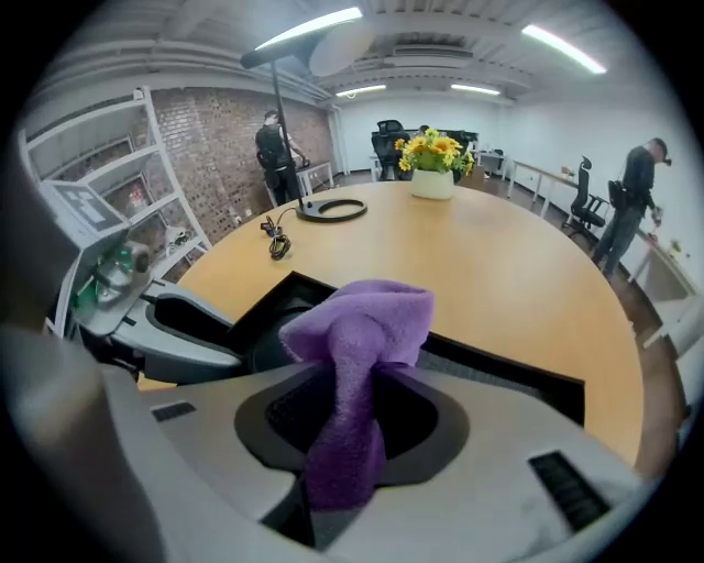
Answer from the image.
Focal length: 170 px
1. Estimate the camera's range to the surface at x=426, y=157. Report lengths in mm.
344
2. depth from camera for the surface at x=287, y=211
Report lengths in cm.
51
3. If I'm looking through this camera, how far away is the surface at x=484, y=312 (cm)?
15
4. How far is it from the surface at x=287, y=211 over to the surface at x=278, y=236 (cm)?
23
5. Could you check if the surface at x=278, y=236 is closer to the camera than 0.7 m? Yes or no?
yes
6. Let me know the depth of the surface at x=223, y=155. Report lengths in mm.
1597
